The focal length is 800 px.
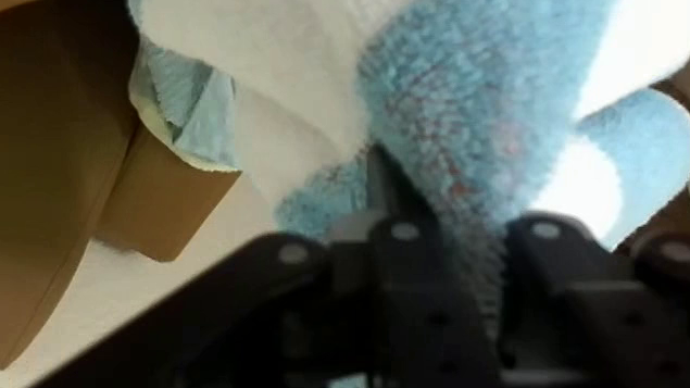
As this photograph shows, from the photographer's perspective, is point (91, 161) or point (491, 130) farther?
point (91, 161)

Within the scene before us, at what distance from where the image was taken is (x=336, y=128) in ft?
0.511

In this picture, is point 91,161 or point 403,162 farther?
point 91,161

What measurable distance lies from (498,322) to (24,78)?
0.609m

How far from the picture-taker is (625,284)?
11.4cm

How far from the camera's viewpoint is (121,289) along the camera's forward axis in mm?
844

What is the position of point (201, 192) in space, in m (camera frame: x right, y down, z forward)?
(-0.136, -0.001, 0.751)

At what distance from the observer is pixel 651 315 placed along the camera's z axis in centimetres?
10.4

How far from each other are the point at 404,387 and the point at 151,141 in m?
0.656

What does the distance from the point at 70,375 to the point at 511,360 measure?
7.5 cm

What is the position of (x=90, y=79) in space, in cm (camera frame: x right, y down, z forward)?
(-23.0, -10.3, 70.2)

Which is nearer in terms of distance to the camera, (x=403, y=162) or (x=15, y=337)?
(x=403, y=162)

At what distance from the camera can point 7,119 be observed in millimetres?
640

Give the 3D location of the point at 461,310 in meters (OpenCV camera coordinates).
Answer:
(0.015, 0.015, 0.104)

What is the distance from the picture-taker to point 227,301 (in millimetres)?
111

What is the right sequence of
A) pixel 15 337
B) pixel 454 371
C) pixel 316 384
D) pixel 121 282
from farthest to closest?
pixel 121 282, pixel 15 337, pixel 316 384, pixel 454 371

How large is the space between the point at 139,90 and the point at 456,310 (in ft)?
2.023

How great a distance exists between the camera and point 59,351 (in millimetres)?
752

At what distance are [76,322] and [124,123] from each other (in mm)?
212

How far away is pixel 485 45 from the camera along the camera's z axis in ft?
0.447

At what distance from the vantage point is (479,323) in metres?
0.102

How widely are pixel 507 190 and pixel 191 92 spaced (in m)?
0.523

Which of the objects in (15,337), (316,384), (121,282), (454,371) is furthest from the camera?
(121,282)
